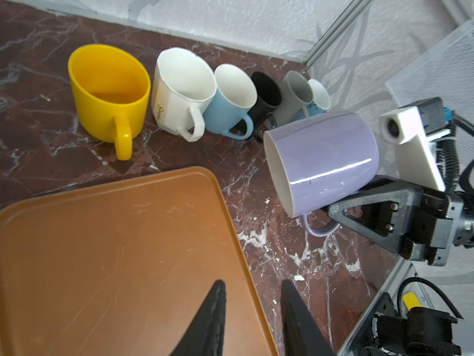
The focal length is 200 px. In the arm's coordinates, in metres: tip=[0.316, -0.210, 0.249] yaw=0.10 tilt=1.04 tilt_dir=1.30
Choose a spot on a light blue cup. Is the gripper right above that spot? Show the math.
Light blue cup: at (243, 95)
Where the gripper would land: (161, 288)
Error right in the picture ≈ 0.075 m
Error up in the picture ≈ 0.303 m
Picture right, in the arm's axes = (cos(yaw), sin(yaw)) = (cos(0.10), sin(0.10)) = (0.995, 0.100)
Picture up, in the arm's axes = (-sin(yaw), cos(yaw)) = (-0.100, 0.995)
Move = error right × picture right + error up × picture up = 0.075 × (0.995, 0.100) + 0.303 × (-0.100, 0.995) = (0.044, 0.309) m
New position = tip + move = (0.316, -0.210) + (0.044, 0.309) = (0.360, 0.099) m
Length of the move = √(0.044² + 0.309²) = 0.312 m
Lined up (within 0.02 m)? 0.312 ≥ 0.02, so no
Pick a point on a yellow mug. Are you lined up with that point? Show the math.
Yellow mug: at (109, 76)
Where the gripper would land: (161, 288)
Error right in the picture ≈ -0.125 m
Error up in the picture ≈ 0.247 m
Picture right, in the arm's axes = (cos(yaw), sin(yaw)) = (cos(0.10), sin(0.10)) = (0.995, 0.100)
Picture up, in the arm's axes = (-sin(yaw), cos(yaw)) = (-0.100, 0.995)
Move = error right × picture right + error up × picture up = -0.125 × (0.995, 0.100) + 0.247 × (-0.100, 0.995) = (-0.149, 0.233) m
New position = tip + move = (0.316, -0.210) + (-0.149, 0.233) = (0.167, 0.023) m
Length of the move = √((-0.149)² + 0.233²) = 0.277 m
Lined up (within 0.02 m)? 0.277 ≥ 0.02, so no
